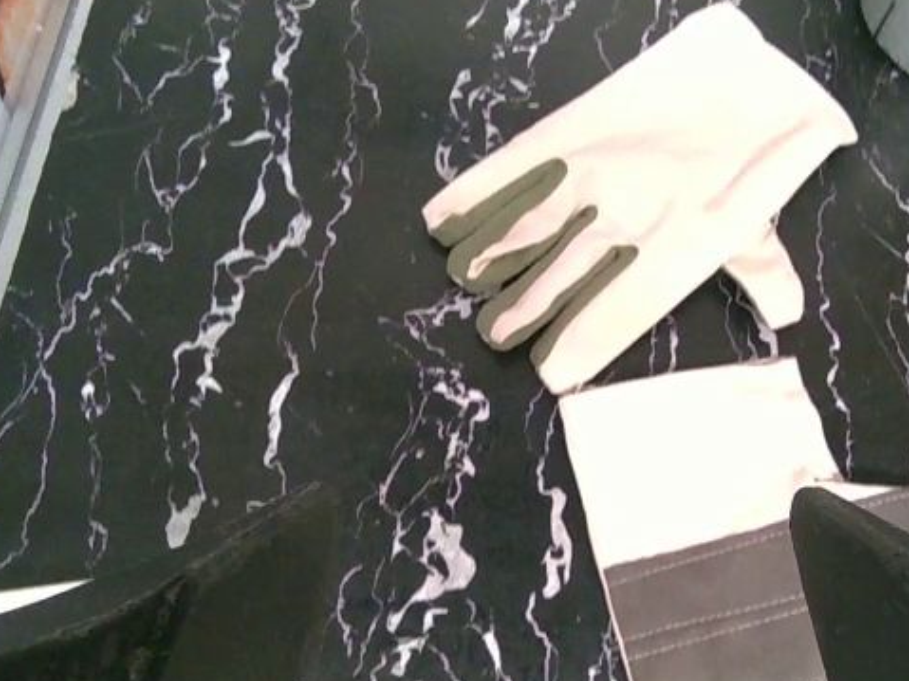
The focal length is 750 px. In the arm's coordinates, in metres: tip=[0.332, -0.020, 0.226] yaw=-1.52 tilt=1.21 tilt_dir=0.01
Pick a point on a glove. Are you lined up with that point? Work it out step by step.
Glove: pixel (604, 213)
Spot straight below the gripper: (515, 596)
Gap right in the picture ~ 0.040 m
Gap up in the picture ~ 0.198 m
Picture right, in the arm's axes = (cos(yaw), sin(yaw)) = (cos(-1.52), sin(-1.52)) = (0.051, -0.999)
Picture up, in the arm's axes = (-sin(yaw), cos(yaw)) = (0.999, 0.051)
Move = gap right * picture right + gap up * picture up = 0.040 * (0.051, -0.999) + 0.198 * (0.999, 0.051) = (0.200, -0.030) m
Target = tip + move = (0.332, -0.020) + (0.200, -0.030) = (0.532, -0.050) m
Length of the move = sqrt(0.200**2 + (-0.030)**2) = 0.202 m
Lined up (within 0.02 m)? 0.202 >= 0.02, so no
